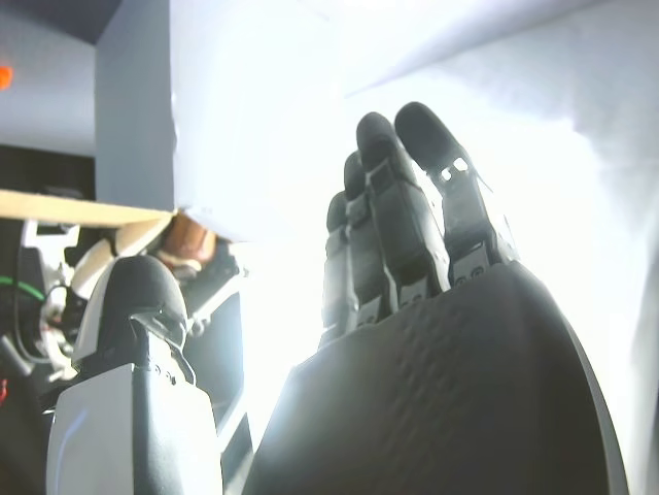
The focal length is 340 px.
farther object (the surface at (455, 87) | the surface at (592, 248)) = surface at (455, 87)
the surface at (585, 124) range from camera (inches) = 10.2
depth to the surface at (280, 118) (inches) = 9.7
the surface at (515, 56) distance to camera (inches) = 11.8
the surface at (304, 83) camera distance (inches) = 10.4
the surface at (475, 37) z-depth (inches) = 12.2
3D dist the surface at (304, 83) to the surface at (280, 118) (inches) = 1.6
